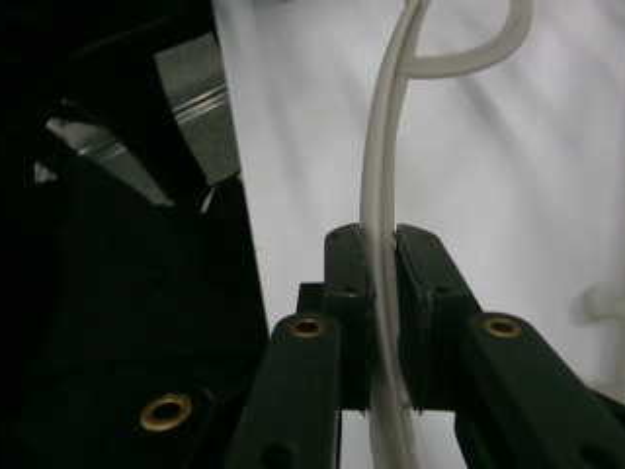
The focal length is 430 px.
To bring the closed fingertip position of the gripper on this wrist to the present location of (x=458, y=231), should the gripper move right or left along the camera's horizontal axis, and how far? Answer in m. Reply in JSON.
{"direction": "right", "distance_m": 0.057}

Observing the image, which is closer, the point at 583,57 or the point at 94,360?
the point at 583,57

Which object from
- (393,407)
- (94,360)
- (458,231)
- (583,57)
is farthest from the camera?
(94,360)

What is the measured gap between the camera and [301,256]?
236 millimetres

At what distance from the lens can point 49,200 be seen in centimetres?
36.6

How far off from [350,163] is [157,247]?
0.174 metres

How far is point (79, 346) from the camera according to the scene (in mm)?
275

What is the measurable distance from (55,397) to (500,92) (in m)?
0.316

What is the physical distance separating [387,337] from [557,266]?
0.140 metres

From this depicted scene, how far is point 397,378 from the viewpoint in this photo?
0.082 meters

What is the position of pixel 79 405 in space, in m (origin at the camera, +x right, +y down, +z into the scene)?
(-0.133, 0.098, 0.251)

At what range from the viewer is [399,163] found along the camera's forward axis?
0.800 ft

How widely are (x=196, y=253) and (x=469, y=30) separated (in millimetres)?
260

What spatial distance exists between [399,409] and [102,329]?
0.833ft

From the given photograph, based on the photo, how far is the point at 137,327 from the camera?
0.285m

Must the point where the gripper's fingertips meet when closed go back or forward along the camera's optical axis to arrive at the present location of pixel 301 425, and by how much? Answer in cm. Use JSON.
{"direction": "back", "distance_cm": 6.2}

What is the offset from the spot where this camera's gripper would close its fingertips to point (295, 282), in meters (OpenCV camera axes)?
(-0.025, 0.019, 0.118)

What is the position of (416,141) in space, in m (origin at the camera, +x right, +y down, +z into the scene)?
(0.062, -0.055, 0.248)

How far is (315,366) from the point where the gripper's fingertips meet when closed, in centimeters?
5.7

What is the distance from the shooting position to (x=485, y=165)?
0.733ft

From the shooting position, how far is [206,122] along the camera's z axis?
4.766ft

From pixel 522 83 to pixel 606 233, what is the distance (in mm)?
106

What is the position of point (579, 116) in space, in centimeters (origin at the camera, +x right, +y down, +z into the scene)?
(14.3, -6.3, 21.7)

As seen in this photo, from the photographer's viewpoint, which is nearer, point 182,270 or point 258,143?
point 258,143

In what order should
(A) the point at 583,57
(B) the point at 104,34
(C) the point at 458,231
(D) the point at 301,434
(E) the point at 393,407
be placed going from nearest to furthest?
1. (D) the point at 301,434
2. (E) the point at 393,407
3. (C) the point at 458,231
4. (A) the point at 583,57
5. (B) the point at 104,34

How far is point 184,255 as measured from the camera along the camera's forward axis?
0.342 metres

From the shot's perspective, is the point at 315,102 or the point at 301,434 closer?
the point at 301,434
